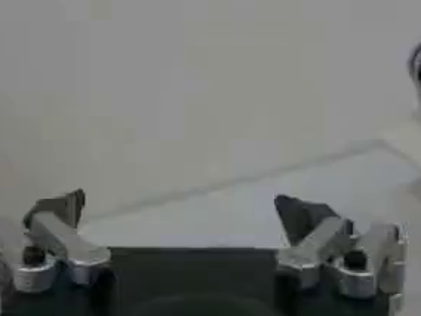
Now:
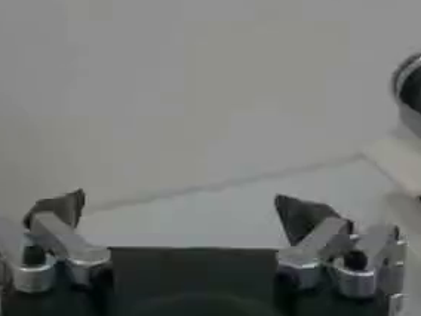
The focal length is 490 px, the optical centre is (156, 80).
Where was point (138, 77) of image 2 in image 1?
[142, 77]
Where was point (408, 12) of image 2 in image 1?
out of view
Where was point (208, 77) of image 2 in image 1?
[214, 73]
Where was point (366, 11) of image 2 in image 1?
out of view
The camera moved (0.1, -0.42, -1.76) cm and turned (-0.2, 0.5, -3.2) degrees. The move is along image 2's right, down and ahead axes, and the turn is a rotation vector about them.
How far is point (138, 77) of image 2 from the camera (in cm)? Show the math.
Match in image 1: (142, 77)
Lens distortion: small
With the camera's turn undone = (142, 77) rotated by (0.2, -0.5, 3.2) degrees = (138, 74)
Shift in y = 74 − 77 = -3 px, too small to triangulate
Depth ≈ 72.1 cm
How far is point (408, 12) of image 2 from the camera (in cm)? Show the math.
Match in image 1: out of view, so can't triangulate
Depth ≈ 67.7 cm
